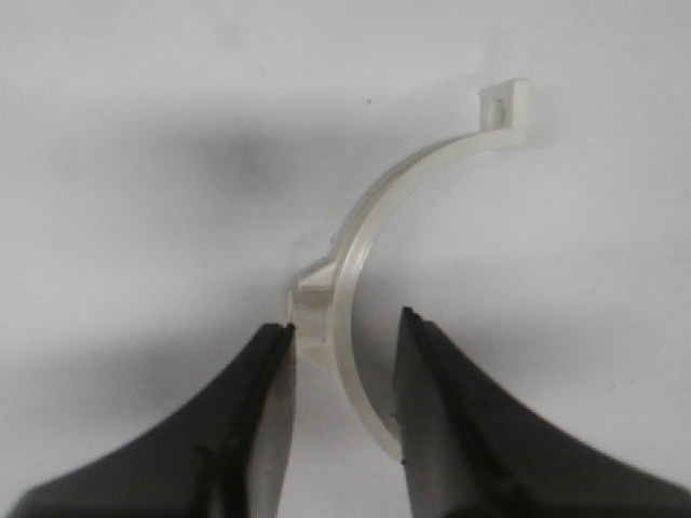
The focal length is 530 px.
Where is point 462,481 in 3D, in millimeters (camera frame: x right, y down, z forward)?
(16, 34, 74)

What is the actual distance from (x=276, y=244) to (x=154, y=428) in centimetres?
10.0

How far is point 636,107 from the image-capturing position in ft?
0.661

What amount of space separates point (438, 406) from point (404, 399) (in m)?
0.028

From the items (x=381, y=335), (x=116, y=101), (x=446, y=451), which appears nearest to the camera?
(x=446, y=451)

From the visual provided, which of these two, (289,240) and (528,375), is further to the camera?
(528,375)

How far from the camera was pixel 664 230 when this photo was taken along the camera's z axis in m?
0.207

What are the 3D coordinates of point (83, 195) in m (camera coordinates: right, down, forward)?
(-0.078, -0.012, 0.159)

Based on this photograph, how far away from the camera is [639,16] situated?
20.0cm

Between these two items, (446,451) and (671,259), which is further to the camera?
(671,259)

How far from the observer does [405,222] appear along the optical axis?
0.184 m

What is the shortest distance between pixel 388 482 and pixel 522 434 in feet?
0.424

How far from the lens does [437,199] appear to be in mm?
186

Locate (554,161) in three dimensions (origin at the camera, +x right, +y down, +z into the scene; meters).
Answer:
(0.076, -0.027, 0.196)

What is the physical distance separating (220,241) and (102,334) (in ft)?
0.148

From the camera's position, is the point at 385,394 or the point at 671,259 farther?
the point at 671,259

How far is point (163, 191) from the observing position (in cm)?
16.4

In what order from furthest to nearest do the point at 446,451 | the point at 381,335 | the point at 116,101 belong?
1. the point at 381,335
2. the point at 116,101
3. the point at 446,451

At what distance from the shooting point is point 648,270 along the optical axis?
207 mm

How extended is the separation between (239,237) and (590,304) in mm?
135

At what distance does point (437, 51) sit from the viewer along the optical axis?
182mm

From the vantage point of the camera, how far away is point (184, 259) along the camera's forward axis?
16.7 cm

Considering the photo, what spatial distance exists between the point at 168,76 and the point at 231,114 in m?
0.021
